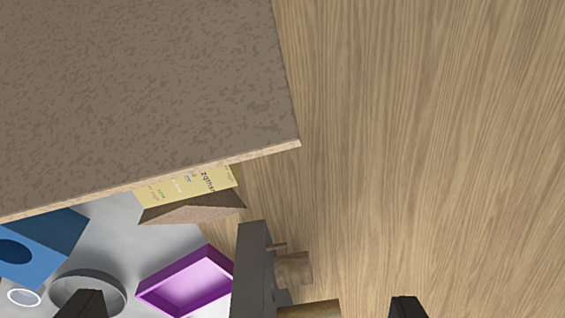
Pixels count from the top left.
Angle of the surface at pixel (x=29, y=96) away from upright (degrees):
26
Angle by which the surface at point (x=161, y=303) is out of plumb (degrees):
2
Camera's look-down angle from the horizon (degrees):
55
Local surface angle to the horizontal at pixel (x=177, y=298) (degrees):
0
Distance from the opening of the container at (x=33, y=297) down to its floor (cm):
1.2
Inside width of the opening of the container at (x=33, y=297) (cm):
3.4
